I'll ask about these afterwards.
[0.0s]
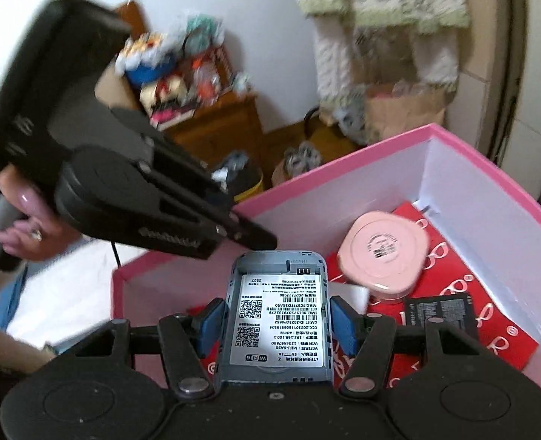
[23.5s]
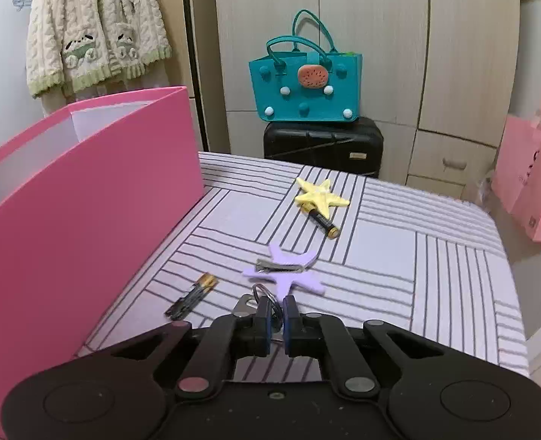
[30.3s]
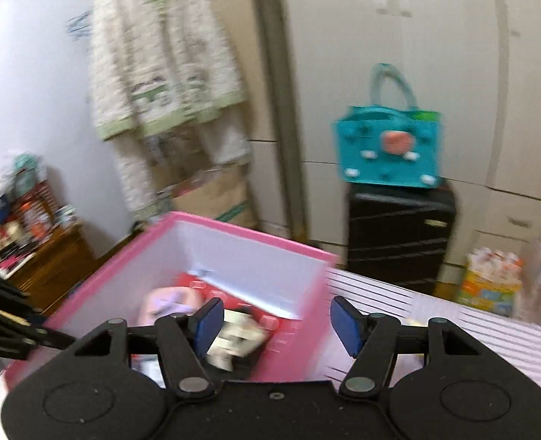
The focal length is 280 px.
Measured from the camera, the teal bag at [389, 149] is 69.7 centimeters away.
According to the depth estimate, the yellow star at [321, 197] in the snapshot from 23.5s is 25.7 centimeters from the camera.
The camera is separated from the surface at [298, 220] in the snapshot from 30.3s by 136.4 centimeters.
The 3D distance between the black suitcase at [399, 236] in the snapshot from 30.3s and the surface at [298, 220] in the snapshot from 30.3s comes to 62.6 centimeters.
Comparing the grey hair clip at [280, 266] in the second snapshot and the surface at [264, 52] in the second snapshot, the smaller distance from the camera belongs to the grey hair clip at [280, 266] in the second snapshot.
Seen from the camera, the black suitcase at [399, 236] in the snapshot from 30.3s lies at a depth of 79.5 centimeters.
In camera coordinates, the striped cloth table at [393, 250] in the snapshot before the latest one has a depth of 21.2 centimeters.
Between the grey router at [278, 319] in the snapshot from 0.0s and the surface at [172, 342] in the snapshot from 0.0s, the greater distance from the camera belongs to the grey router at [278, 319] in the snapshot from 0.0s.
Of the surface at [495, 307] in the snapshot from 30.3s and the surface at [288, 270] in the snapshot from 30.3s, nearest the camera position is the surface at [288, 270] in the snapshot from 30.3s.
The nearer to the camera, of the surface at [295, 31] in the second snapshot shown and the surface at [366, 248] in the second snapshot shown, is the surface at [366, 248] in the second snapshot shown.
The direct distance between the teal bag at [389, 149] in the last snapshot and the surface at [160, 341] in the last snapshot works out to 75.3 centimeters.
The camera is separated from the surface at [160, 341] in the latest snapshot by 7.4 centimeters.
